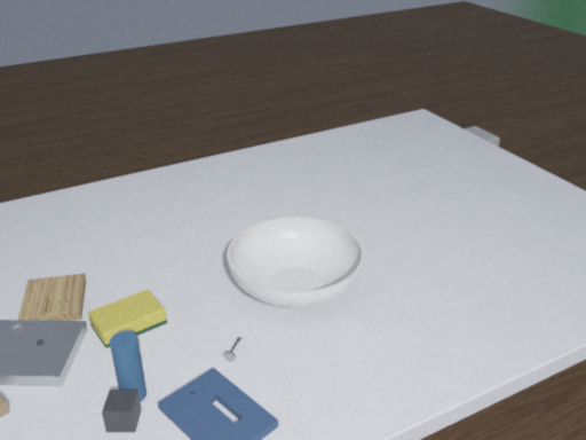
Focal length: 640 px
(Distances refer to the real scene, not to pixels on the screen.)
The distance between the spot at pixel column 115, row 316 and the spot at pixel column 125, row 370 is 13.7 cm.
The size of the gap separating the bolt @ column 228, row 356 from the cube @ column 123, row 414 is 11.8 cm.
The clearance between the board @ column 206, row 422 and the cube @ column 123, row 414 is 1.9 cm.
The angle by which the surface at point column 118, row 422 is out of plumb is 0 deg.
